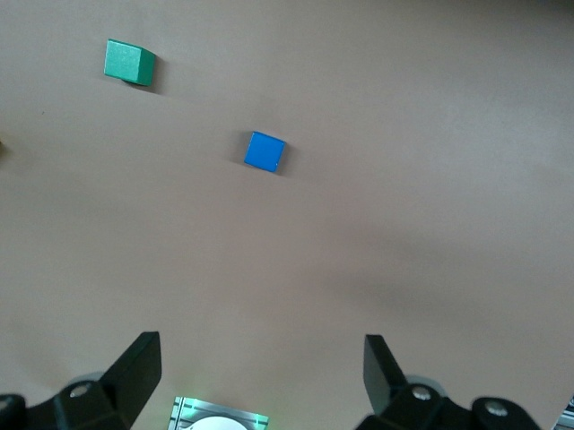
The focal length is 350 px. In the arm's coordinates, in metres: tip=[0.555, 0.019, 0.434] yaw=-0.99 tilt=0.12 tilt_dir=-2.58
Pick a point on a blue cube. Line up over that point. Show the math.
Blue cube: pixel (265, 150)
Going straight down, the gripper lands at: (280, 192)
Gap right in the image ~ -0.022 m
Gap up in the image ~ 0.071 m
Image right, in the arm's axes = (cos(yaw), sin(yaw)) = (cos(-0.99), sin(-0.99)) = (0.549, -0.836)
Image up, in the arm's axes = (-sin(yaw), cos(yaw)) = (0.836, 0.549)
Move = gap right * image right + gap up * image up = -0.022 * (0.549, -0.836) + 0.071 * (0.836, 0.549) = (0.047, 0.057) m
Goal = tip + move = (0.555, 0.019) + (0.047, 0.057) = (0.602, 0.076) m
Length of the move = sqrt(0.047**2 + 0.057**2) = 0.074 m
Lined up to begin with (within 0.02 m)? 0.074 >= 0.02, so no
